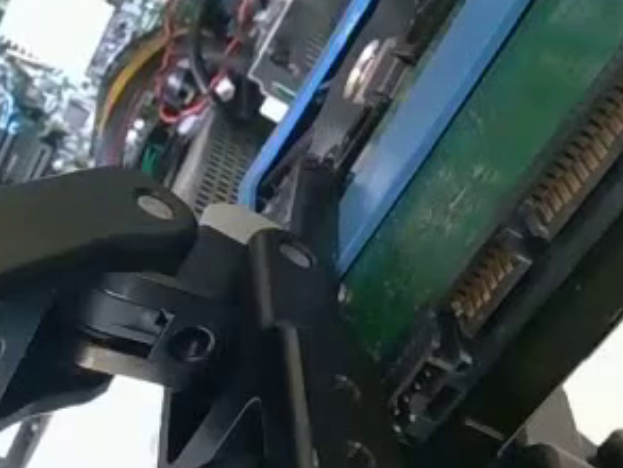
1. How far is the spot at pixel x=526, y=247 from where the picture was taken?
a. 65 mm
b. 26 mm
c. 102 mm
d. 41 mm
c
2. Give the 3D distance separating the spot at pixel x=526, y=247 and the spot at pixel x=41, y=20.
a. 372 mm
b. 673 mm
a
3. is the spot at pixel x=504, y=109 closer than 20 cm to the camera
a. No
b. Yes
b
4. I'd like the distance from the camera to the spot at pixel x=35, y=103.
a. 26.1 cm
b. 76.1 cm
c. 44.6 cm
c
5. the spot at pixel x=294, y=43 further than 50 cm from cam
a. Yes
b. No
b
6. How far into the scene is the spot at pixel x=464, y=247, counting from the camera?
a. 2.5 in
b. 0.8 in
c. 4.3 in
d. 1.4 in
c
